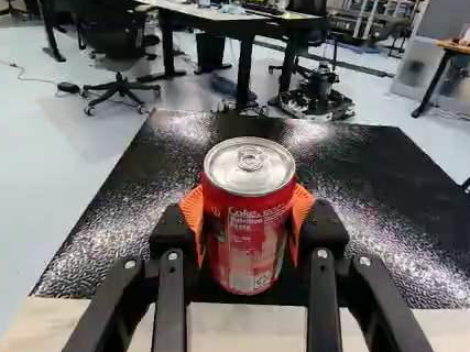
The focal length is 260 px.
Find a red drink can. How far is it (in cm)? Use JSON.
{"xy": [243, 245], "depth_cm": 17.0}
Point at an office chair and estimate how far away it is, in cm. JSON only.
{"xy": [110, 10], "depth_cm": 165.4}
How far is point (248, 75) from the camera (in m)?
2.147
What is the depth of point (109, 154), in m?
1.638
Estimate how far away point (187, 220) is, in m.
0.148
